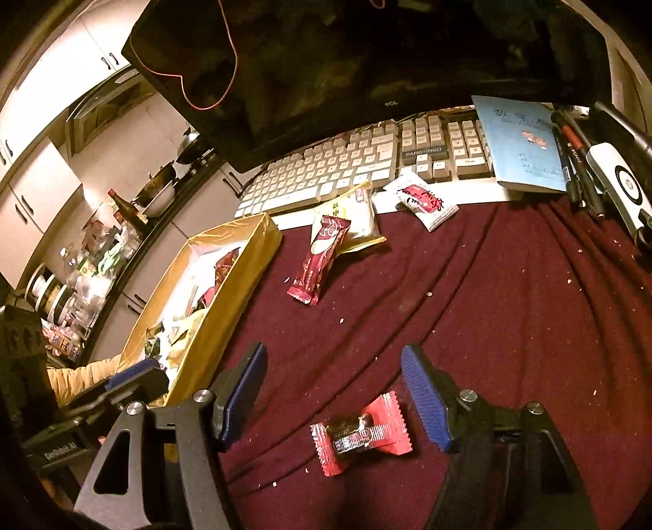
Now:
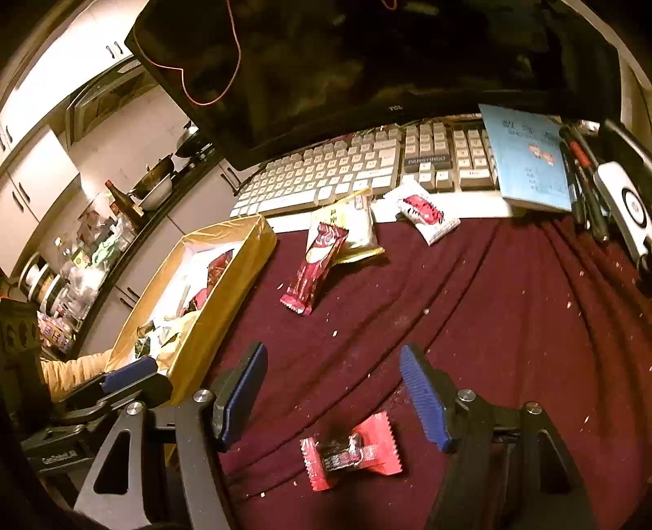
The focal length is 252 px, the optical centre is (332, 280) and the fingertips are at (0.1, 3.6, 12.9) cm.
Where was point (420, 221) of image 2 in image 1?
[419, 209]
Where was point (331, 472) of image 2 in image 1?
[342, 454]
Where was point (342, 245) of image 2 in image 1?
[345, 236]
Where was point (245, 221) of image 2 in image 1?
[249, 221]
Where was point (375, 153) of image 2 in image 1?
[374, 148]
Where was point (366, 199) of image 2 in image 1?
[367, 192]
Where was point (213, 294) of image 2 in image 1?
[221, 291]
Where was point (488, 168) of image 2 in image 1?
[483, 156]
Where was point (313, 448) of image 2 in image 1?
[323, 433]
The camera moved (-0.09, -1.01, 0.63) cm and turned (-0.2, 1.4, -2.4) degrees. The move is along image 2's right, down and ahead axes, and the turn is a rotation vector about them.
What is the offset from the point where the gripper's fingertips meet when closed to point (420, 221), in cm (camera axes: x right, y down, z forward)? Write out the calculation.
In image 1: (419, 209)
Lens distortion: small
Without the rotation = (419, 209) rotated by (0.2, -1.4, 2.4) degrees = (415, 212)
Parallax in y = 212 - 221 = -9 px, too small to triangulate
Estimated depth ≈ 21.6 cm
Right of the camera ≈ 8.0 cm
Down from the camera ≈ -5.4 cm
From the fingertips = (right, down, depth) - fingertips = (8.0, -5.4, 21.6) - (0.1, 3.6, 12.9) = (7.9, -9.0, 8.7) cm
Between the fingers? no
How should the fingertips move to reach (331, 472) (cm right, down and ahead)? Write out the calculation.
In image 1: (342, 454)
Lens distortion: too large to triangulate
Estimated depth ≈ 11.3 cm
Right of the camera ≈ -0.1 cm
Down from the camera ≈ 11.0 cm
From the fingertips = (right, down, depth) - fingertips = (-0.1, 11.0, 11.3) - (0.1, 3.6, 12.9) = (-0.2, 7.4, -1.6) cm
Between the fingers? no
